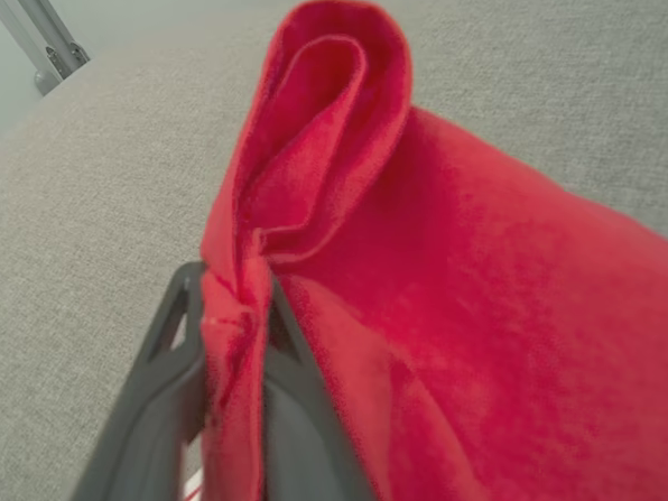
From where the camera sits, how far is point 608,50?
25.8 cm

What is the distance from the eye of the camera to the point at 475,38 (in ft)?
0.98

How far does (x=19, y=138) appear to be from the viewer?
1.457 ft

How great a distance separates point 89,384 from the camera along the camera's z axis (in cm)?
22.3

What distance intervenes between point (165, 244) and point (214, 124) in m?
0.09

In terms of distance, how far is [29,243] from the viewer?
30.8 centimetres

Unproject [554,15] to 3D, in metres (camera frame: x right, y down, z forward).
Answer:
(0.105, -0.114, 0.293)

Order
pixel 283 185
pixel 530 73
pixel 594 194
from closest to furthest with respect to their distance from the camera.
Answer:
1. pixel 283 185
2. pixel 594 194
3. pixel 530 73

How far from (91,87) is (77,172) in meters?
0.15

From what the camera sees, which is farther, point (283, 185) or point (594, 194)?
point (594, 194)

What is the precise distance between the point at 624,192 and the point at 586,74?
0.233 ft

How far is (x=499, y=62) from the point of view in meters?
0.28

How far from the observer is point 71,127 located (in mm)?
404

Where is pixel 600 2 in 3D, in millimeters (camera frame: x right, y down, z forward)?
(123, -117, 288)

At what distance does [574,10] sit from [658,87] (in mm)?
79

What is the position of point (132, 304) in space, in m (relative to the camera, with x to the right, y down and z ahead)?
(-0.091, 0.025, 0.243)

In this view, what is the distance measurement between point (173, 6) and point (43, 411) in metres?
0.80

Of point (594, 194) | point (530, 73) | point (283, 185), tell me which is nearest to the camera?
point (283, 185)

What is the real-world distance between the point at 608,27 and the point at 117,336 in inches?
10.14

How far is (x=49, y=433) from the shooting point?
0.21 meters

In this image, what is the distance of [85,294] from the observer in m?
0.26

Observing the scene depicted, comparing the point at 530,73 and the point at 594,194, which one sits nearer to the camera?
the point at 594,194
